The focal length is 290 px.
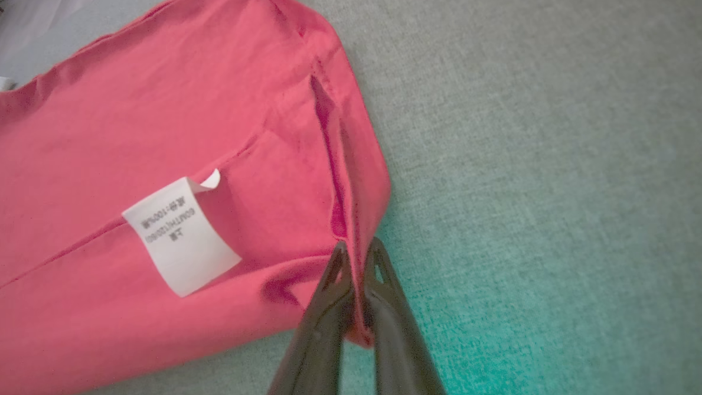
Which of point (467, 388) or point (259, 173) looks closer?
point (467, 388)

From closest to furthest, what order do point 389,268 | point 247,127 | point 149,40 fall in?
point 389,268, point 247,127, point 149,40

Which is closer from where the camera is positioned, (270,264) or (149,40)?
(270,264)

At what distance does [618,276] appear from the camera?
3.57 inches

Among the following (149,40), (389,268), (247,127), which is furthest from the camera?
(149,40)

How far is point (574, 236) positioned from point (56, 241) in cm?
23.2

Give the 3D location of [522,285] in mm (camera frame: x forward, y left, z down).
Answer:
(96, -59, 30)

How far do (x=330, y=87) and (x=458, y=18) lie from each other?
69 mm

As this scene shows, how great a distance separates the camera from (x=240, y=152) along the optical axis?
0.131 meters

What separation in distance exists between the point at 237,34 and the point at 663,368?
22.9cm

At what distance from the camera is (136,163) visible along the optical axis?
15.0 centimetres

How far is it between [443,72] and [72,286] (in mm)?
190

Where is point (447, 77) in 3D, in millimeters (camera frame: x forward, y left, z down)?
(129, -41, -52)

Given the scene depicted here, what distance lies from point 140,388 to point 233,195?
94 mm

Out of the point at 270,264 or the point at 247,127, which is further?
the point at 247,127

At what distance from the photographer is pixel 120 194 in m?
0.145

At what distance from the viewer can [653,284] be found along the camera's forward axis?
8.7 centimetres

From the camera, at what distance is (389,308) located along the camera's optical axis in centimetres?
7.0

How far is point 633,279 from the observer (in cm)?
8.9

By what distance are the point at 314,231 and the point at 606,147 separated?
111mm

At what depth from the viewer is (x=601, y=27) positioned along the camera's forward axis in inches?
4.79

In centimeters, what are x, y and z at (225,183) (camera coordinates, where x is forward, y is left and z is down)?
(12.5, 5.3, -0.6)

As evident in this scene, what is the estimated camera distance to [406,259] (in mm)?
107
